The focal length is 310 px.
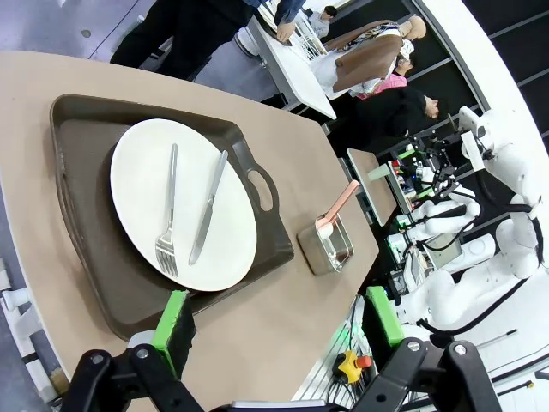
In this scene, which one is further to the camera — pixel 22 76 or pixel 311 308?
pixel 311 308

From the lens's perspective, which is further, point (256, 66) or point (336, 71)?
point (256, 66)

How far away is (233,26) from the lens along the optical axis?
1.052 m

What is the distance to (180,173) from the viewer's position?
43.2 cm

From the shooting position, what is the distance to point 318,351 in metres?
0.558

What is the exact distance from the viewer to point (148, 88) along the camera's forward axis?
460 millimetres

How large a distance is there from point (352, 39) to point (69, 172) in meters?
2.044

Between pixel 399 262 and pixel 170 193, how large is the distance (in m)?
2.017

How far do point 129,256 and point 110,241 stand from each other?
28mm

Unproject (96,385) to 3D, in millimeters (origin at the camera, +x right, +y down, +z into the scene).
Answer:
(-55, 55, 76)

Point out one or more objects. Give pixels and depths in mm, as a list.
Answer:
- round white plate [138, 197]: 353 mm
- fork [166, 243]: 359 mm
- dark brown tray [87, 172]: 314 mm
- knife [208, 210]: 445 mm

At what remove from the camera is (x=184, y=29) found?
1041 millimetres

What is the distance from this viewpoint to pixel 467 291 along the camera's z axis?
0.868 meters

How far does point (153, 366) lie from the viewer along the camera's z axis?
0.086 metres

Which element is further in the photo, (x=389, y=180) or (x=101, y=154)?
(x=389, y=180)

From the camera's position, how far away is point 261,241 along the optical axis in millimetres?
543

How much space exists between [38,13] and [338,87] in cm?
196.9

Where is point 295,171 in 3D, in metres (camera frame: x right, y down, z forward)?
(0.059, -0.105, 0.818)
